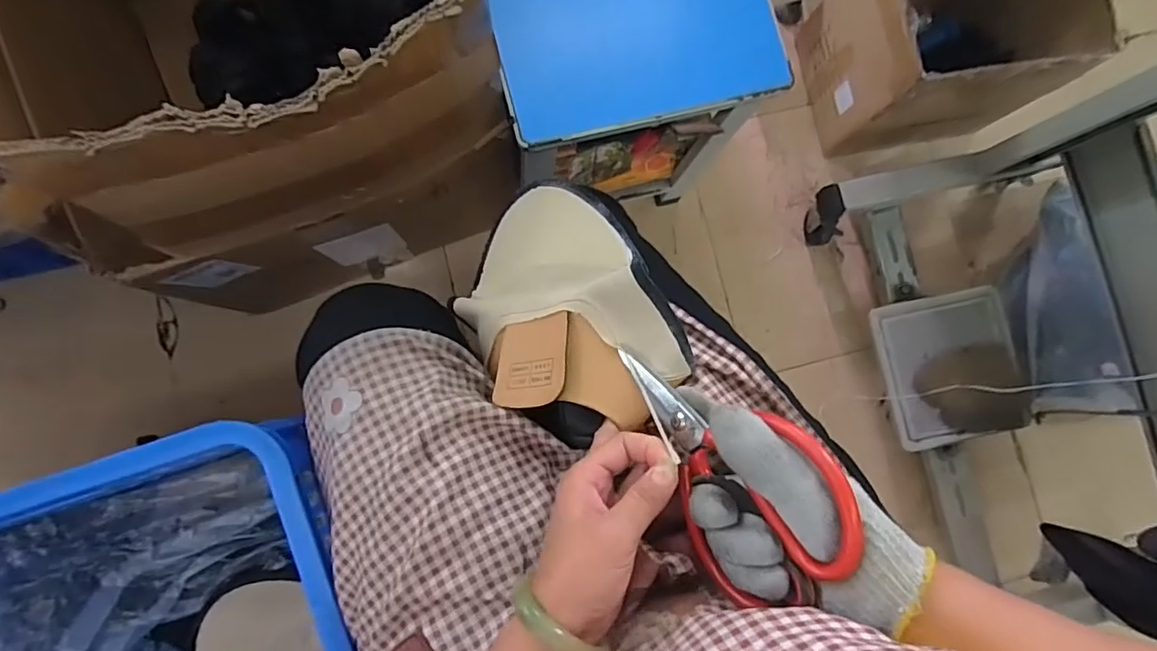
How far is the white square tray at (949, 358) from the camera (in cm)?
97.6
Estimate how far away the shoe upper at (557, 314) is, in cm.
43.9
